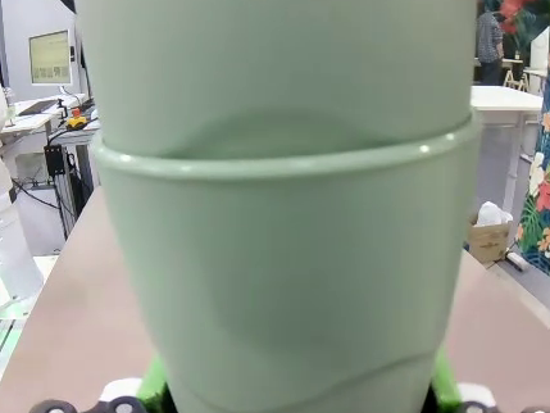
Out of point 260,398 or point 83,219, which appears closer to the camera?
point 260,398

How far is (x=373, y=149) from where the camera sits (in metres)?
0.057

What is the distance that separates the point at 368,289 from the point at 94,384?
42.8 cm

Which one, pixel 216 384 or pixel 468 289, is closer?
pixel 216 384

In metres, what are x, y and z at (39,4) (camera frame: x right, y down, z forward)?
(-2.681, -2.299, 4.380)

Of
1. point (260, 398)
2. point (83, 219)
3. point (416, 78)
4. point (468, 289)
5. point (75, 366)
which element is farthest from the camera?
point (83, 219)

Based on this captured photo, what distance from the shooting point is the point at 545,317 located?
185.4 cm

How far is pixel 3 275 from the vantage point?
73.5 cm

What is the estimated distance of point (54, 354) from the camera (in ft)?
1.471

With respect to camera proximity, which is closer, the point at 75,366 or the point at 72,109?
the point at 75,366

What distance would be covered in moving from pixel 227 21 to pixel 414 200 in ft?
0.111

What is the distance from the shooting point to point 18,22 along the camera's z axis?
4600 mm

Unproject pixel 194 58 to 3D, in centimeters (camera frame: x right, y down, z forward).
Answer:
(-1.0, -1.8, 5.2)

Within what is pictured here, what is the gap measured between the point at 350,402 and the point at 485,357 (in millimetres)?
417

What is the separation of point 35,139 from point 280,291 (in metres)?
2.727

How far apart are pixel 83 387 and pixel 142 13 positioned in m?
0.443

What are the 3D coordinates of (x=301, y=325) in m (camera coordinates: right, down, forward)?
(0.004, 0.018, 0.067)

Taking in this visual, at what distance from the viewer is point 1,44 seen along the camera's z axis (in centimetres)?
484.3

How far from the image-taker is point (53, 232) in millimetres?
2325

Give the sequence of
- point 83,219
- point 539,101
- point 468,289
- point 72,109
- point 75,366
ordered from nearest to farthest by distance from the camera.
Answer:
point 75,366
point 468,289
point 83,219
point 539,101
point 72,109

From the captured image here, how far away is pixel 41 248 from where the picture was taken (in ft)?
7.679

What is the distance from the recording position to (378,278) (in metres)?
0.065

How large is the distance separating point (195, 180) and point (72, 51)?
306.6cm
